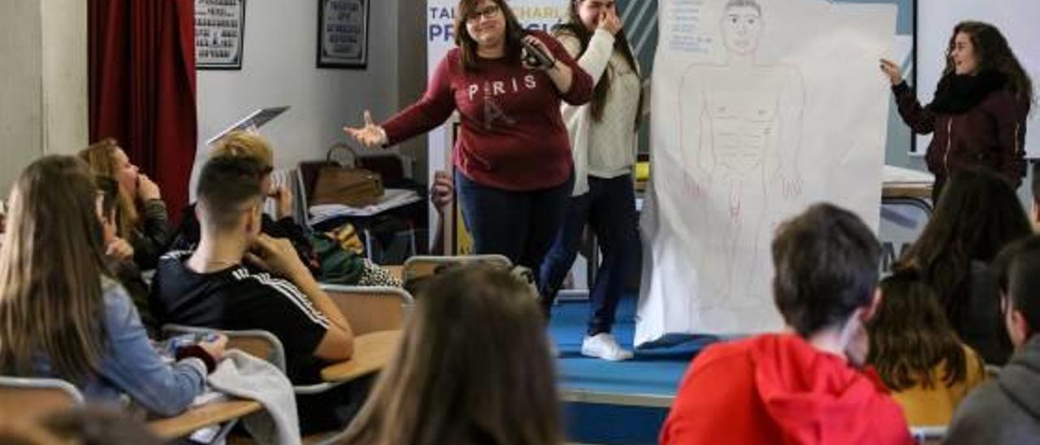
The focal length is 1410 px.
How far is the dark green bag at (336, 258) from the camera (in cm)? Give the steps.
Edges: (308, 238), (364, 271)
Real size ≈ 19.2 cm
Apparent size = √((364 - 308)² + (271 - 238)²) = 65 px
Depth = focal length × real size / apparent size = 1410 × 19.2 / 65 = 416.5 cm
